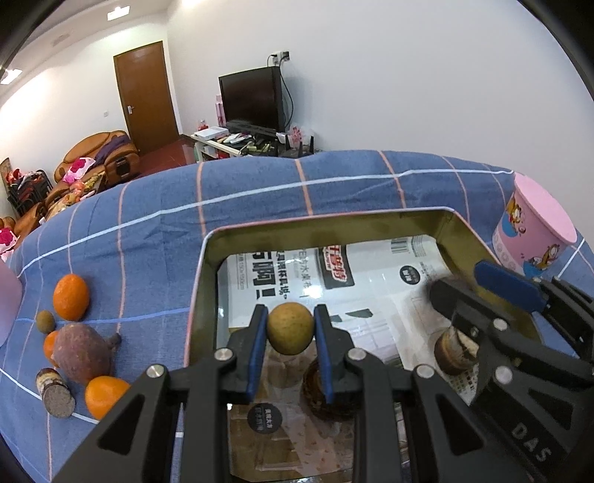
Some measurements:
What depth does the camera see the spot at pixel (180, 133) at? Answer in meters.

3.414m

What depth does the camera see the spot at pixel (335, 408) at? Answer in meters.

0.091m

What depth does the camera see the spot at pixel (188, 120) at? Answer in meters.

2.864m

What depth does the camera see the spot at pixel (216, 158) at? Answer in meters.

1.736m

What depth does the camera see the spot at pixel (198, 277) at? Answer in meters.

0.117m

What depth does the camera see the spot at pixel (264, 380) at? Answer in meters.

0.118m

